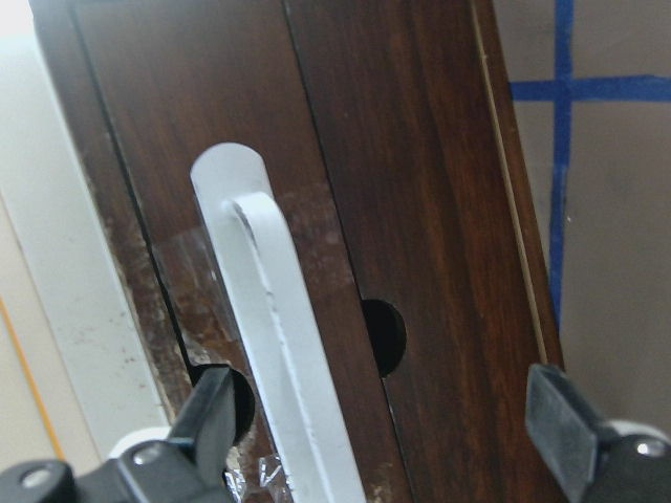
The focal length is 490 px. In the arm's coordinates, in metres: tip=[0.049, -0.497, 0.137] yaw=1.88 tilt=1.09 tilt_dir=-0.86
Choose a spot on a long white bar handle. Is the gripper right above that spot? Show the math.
Long white bar handle: at (245, 224)
Spot straight below the gripper: (651, 250)
Error right in the image ≈ -0.053 m
Error up in the image ≈ 0.035 m
Image right, in the arm's axes = (cos(yaw), sin(yaw)) = (cos(1.88), sin(1.88)) = (-0.304, 0.953)
Image up, in the arm's axes = (-sin(yaw), cos(yaw)) = (-0.953, -0.304)
Move = error right × image right + error up × image up = -0.053 × (-0.304, 0.953) + 0.035 × (-0.953, -0.304) = (-0.017, -0.061) m
Goal = tip + move = (0.049, -0.497) + (-0.017, -0.061) = (0.032, -0.558) m
Distance to move = √((-0.017)² + (-0.061)²) = 0.063 m
Lined up (within 0.02 m)? 0.063 ≥ 0.02, so no
